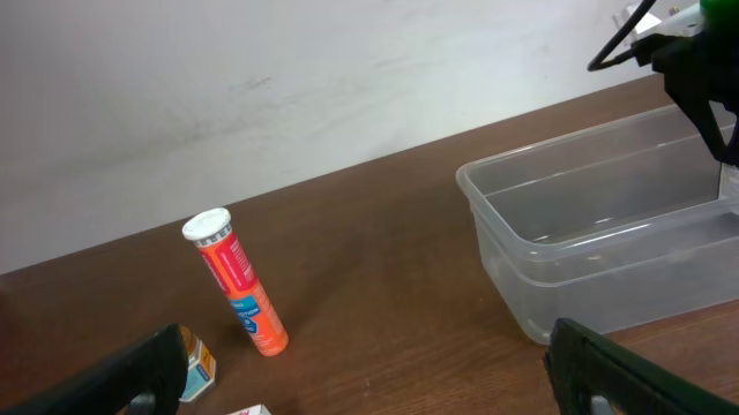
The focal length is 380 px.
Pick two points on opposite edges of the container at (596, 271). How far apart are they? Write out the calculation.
True span ~ 15.5 cm
Edge pixels: (581, 132), (636, 324)
Span in the image = sqrt((636 - 581)**2 + (324 - 132)**2) = 200 px
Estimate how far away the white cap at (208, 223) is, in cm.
25.8
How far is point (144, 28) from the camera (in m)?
0.499
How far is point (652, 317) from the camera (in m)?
0.259
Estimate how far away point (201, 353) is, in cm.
29.9
